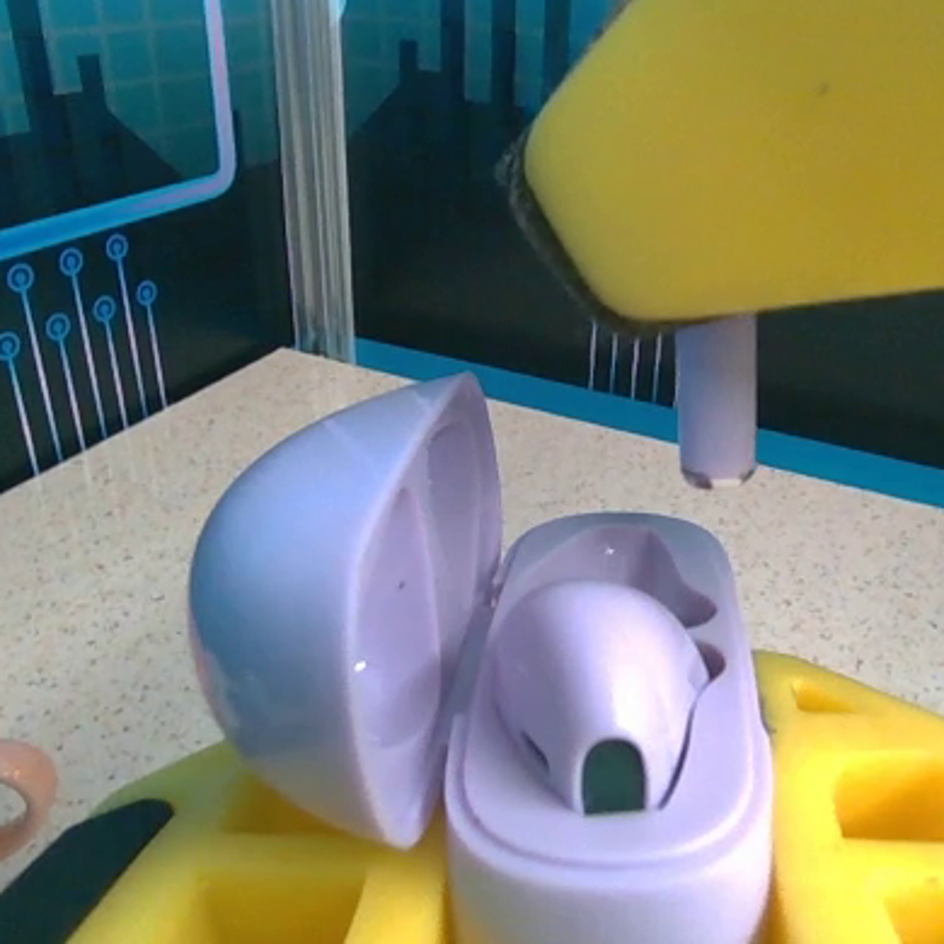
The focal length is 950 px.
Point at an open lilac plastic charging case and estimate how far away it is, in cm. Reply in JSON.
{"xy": [628, 845], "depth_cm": 5.7}
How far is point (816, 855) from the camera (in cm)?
6.2
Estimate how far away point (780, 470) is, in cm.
69.8
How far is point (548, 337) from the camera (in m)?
0.780
